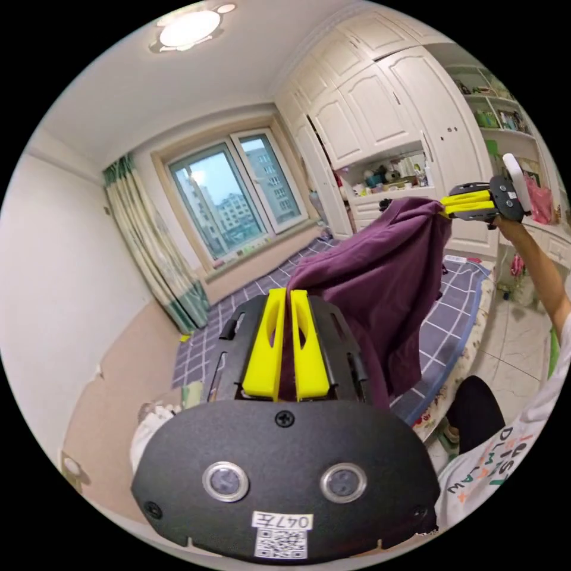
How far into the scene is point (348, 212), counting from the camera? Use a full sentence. The estimated depth of point (348, 212) from the camera is 1.84 meters.
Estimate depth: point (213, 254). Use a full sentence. Along the camera's viewing axis, point (213, 254) is 2.06 meters out.
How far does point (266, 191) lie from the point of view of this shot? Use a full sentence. In this image, the depth of point (266, 191) is roughly 2.13 meters.
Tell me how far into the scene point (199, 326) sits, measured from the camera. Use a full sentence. The depth of point (199, 326) is 1.71 meters.
